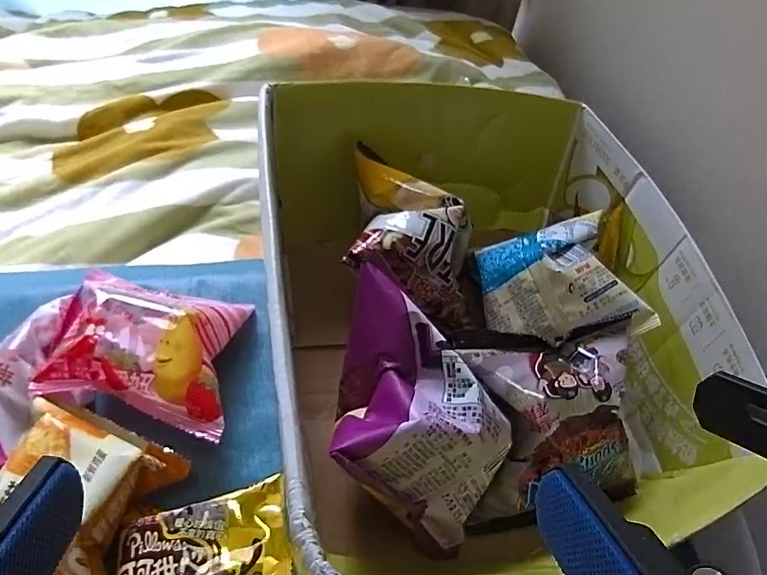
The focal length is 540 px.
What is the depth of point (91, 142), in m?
0.748
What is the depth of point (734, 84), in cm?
62.3
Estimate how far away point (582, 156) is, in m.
0.362
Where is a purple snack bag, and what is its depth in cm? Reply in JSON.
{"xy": [417, 432], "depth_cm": 21.0}
